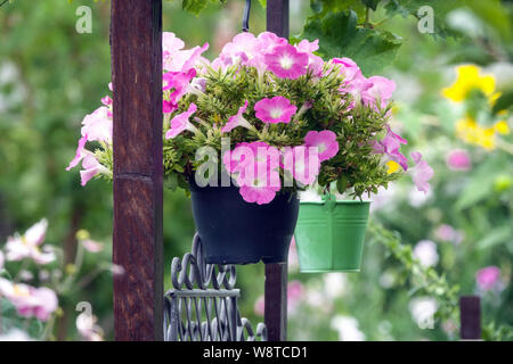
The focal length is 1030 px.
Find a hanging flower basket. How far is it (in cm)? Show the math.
Location: (269, 145)
Opposite edges: (95, 110), (426, 182)
Span in pixels = sqrt((426 - 95)**2 + (182 - 110)**2) = 339 px
Real span ~ 46.7 cm
Depth = focal length * real span / span in pixels = 1030 * 46.7 / 339 = 141.9 cm
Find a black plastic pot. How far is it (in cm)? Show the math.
Location: (243, 225)
Opposite edges: (193, 214), (292, 234)
Span in pixels = sqrt((292 - 193)**2 + (234 - 214)**2) = 101 px
Real span ~ 14.2 cm
Depth = focal length * real span / span in pixels = 1030 * 14.2 / 101 = 144.8 cm
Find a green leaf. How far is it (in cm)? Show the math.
Location: (352, 41)
Opposite edges: (307, 24), (395, 56)
Span in pixels = sqrt((395 - 307)**2 + (56 - 24)**2) = 94 px
Real span ~ 14.5 cm
Depth = focal length * real span / span in pixels = 1030 * 14.5 / 94 = 158.9 cm
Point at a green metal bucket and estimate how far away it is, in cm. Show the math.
Location: (331, 236)
Opposite edges: (307, 272), (355, 200)
Span in pixels = sqrt((355 - 307)**2 + (272 - 200)**2) = 87 px
Real span ~ 14.1 cm
Depth = focal length * real span / span in pixels = 1030 * 14.1 / 87 = 166.9 cm
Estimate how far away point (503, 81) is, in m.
0.928
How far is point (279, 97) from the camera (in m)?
1.358
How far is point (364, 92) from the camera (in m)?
1.460
